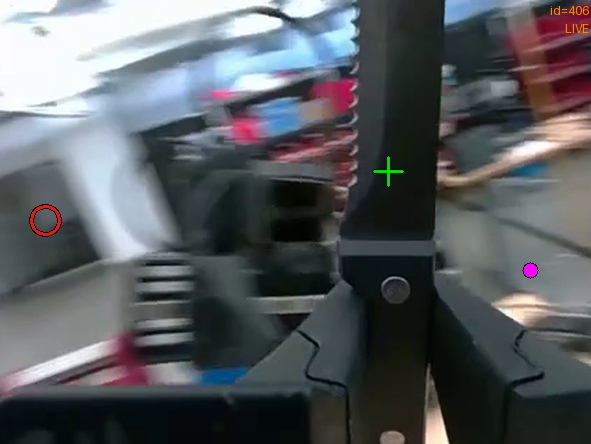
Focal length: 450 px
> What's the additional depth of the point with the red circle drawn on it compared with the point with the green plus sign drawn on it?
Close to 4.64 m.
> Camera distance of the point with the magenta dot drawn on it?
I'd say 2.72 m.
